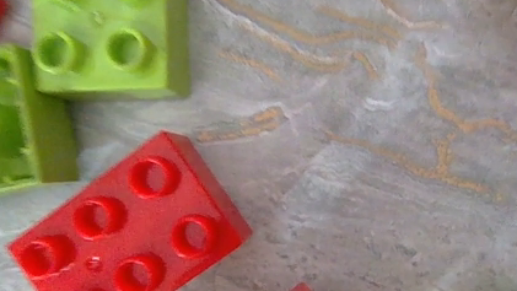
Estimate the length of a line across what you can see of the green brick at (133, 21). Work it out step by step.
Real span ≈ 3.5 cm
Edges: (35, 25), (187, 20)
Span in pixels = sqrt((187 - 35)^2 + (25 - 20)^2) = 152 px
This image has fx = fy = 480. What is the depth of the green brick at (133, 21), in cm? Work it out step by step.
Distance from the camera = focal length * real span / span in pixels = 480 * 3.5 / 152 = 11.1 cm
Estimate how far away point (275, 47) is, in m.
0.124
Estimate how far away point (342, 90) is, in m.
0.124
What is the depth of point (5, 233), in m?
0.133
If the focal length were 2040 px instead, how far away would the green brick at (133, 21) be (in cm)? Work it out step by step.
Distance from the camera = focal length * real span / span in pixels = 2040 * 3.5 / 152 = 47.0 cm
